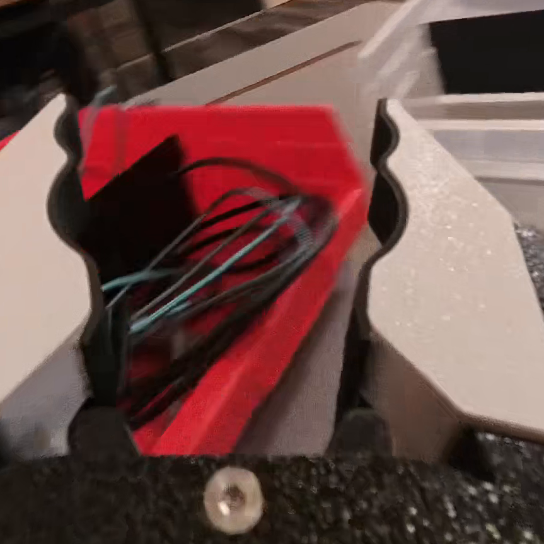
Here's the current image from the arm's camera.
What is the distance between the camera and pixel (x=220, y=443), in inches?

Roughly 9.1 in.

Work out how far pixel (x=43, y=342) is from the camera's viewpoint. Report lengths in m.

Its depth is about 0.070 m.

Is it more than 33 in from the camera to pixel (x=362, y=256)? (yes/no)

no

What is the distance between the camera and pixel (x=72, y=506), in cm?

It's 5.5 cm away.

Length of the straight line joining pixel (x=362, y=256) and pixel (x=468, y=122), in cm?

roughly 11.8 cm

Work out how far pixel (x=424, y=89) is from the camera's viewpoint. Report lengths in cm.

It's roughly 45.0 cm from the lens.

